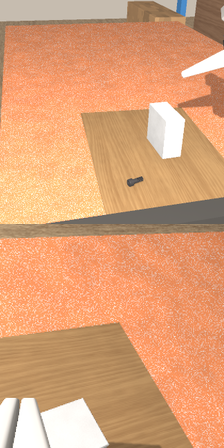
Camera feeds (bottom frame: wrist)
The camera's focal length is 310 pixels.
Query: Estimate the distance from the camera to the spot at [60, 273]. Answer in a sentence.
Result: The camera depth at the spot at [60, 273] is 521 mm.
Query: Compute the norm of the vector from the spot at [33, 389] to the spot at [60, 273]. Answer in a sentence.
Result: Measured point to point, the spot at [33, 389] and the spot at [60, 273] are 232 mm apart.
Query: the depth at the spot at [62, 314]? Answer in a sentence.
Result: The range from the camera to the spot at [62, 314] is 462 mm.
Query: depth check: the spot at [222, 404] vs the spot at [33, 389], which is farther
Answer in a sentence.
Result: Of the two, the spot at [222, 404] and the spot at [33, 389], the farther is the spot at [222, 404].
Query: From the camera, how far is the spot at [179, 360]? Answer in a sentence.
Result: Seen from the camera, the spot at [179, 360] lies at a depth of 497 mm.
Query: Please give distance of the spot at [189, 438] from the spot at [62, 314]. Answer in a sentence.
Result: The segment joining the spot at [189, 438] and the spot at [62, 314] has a length of 243 mm.
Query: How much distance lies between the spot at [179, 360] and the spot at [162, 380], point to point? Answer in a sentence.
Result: Between the spot at [179, 360] and the spot at [162, 380], the distance is 58 mm.
